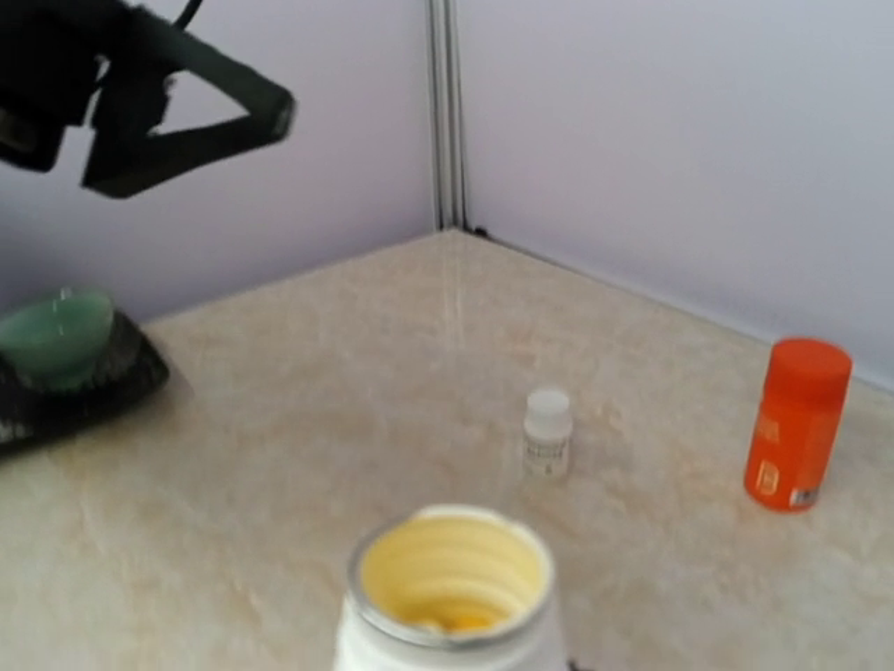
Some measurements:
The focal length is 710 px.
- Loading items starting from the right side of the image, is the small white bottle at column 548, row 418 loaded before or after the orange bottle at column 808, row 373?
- After.
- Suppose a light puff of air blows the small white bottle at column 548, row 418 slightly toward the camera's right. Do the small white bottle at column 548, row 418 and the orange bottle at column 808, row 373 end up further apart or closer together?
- Closer together.
